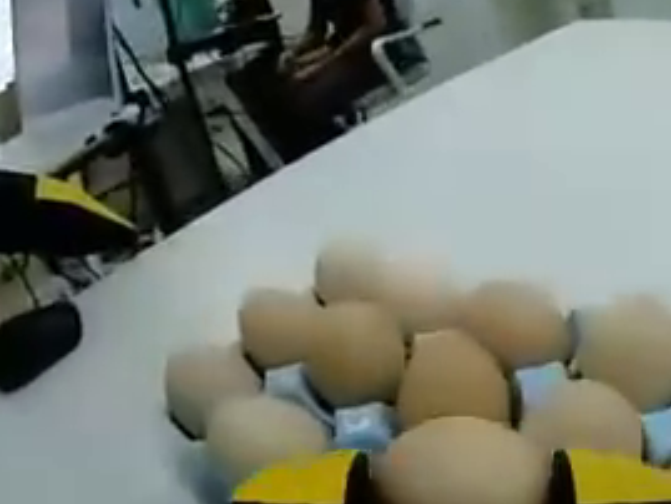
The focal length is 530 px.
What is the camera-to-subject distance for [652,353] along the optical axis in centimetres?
15.4

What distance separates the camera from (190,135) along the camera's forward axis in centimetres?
182.4

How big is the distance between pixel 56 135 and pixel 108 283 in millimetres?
221

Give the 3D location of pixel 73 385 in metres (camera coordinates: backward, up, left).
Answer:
(-0.333, -0.095, 0.190)

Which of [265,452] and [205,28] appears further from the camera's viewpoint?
[205,28]

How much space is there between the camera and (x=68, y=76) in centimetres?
53.5

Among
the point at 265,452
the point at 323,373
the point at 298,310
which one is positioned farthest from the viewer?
the point at 298,310

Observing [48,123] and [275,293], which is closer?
[275,293]

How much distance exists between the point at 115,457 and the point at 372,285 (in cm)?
17.6

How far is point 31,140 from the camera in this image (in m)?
0.621

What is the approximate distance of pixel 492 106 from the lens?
0.569 m

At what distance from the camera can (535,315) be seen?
190 millimetres

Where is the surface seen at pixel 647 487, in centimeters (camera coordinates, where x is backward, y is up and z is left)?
(-7.6, -4.5, -5.3)

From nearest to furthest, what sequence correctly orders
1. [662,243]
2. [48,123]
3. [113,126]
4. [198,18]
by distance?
[662,243] < [113,126] < [48,123] < [198,18]

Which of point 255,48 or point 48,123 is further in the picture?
point 255,48

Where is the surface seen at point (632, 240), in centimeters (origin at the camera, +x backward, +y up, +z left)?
(-28.3, 0.5, -17.9)

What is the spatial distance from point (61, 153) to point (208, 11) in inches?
49.82

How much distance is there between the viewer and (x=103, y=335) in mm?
380

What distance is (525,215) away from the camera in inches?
13.70

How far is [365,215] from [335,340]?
22.2cm

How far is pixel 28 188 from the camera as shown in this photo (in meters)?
0.187

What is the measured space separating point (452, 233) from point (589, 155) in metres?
0.150

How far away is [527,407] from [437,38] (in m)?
3.367
